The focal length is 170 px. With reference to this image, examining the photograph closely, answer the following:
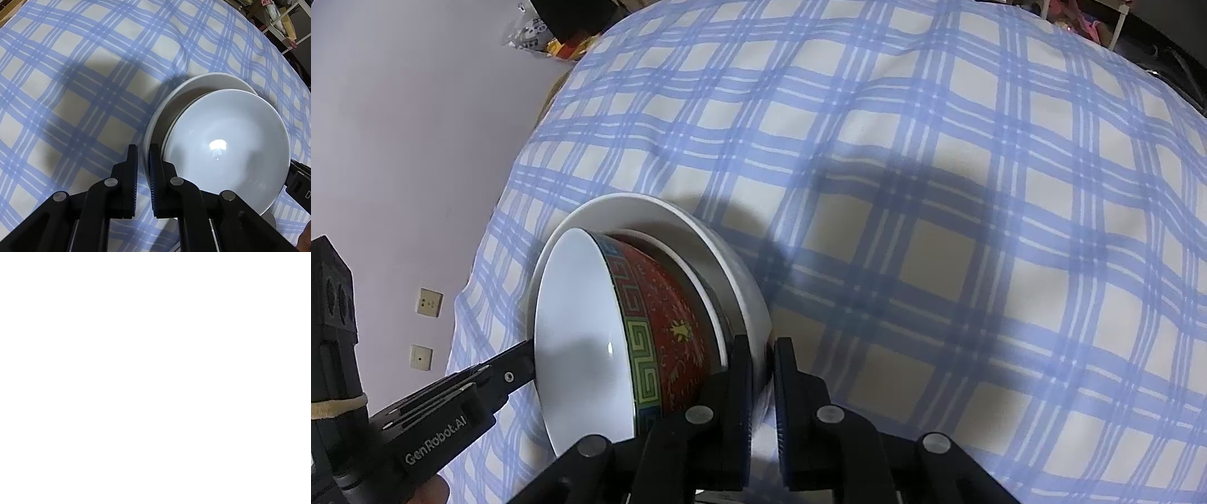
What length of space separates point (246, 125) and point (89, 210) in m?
0.140

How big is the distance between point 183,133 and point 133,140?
0.048m

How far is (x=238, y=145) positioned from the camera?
146 mm

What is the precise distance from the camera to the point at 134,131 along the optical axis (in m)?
0.154

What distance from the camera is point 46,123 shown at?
0.437ft

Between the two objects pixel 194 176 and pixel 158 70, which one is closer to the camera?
pixel 194 176

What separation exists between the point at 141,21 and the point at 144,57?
0.056 meters

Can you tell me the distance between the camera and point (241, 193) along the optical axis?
0.143 metres

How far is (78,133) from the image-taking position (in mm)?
140

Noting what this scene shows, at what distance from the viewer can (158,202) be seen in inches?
2.86

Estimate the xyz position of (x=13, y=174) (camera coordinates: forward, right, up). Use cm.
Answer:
(11.6, -13.8, -5.4)

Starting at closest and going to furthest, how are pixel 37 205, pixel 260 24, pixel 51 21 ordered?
1. pixel 37 205
2. pixel 51 21
3. pixel 260 24

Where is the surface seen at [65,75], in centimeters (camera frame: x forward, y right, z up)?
(14.4, -8.9, 4.9)

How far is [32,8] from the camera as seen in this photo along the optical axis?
0.491ft

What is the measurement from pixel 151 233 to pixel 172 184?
11.2 centimetres

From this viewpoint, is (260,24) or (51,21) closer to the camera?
(51,21)

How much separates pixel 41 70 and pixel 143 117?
0.391 ft

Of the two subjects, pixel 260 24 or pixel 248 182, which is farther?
pixel 260 24

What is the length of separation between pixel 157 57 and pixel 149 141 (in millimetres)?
103

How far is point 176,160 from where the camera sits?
0.136m

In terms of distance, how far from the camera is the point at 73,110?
142mm

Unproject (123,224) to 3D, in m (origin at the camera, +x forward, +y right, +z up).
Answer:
(0.143, -0.029, -0.099)

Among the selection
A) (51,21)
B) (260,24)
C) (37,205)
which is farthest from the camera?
(260,24)
